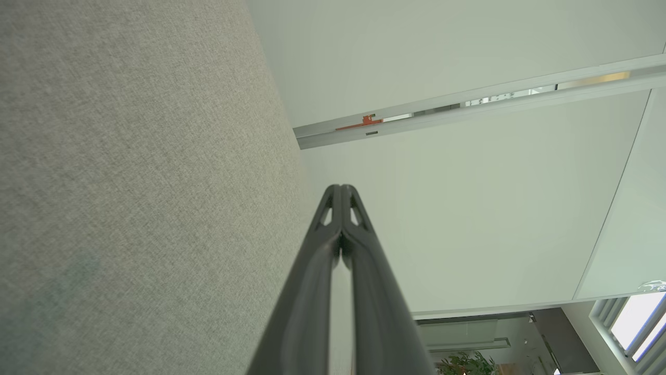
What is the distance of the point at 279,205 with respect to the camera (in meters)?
0.322

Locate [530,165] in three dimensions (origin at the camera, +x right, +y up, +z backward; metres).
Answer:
(0.598, 0.035, -0.759)

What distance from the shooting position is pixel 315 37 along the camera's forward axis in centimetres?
63.6

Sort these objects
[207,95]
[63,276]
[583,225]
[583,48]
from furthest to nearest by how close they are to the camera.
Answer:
[583,225], [583,48], [207,95], [63,276]

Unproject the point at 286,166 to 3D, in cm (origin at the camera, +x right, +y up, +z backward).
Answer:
(-6.9, 1.6, -36.9)

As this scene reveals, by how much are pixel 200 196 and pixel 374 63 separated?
1.932 feet

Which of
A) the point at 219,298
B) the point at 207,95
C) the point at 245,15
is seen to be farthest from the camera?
the point at 245,15

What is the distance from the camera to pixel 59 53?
4.79 inches

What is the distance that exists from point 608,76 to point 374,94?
1.929 ft

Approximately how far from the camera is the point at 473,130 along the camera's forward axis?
2.369ft

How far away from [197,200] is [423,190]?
76.5 centimetres

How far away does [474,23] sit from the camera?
0.588 metres

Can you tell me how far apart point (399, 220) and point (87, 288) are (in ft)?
2.910

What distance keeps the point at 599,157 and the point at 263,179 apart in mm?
968

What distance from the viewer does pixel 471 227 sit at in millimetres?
909

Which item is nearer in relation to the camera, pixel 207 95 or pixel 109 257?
pixel 109 257

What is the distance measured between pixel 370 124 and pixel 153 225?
65.0 cm

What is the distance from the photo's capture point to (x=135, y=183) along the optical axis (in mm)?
152

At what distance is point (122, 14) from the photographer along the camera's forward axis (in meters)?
0.158

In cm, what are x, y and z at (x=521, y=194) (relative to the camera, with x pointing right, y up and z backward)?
(60.9, -5.7, -81.5)

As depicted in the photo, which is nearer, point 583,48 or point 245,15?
point 245,15

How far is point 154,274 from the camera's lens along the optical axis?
6.11 inches
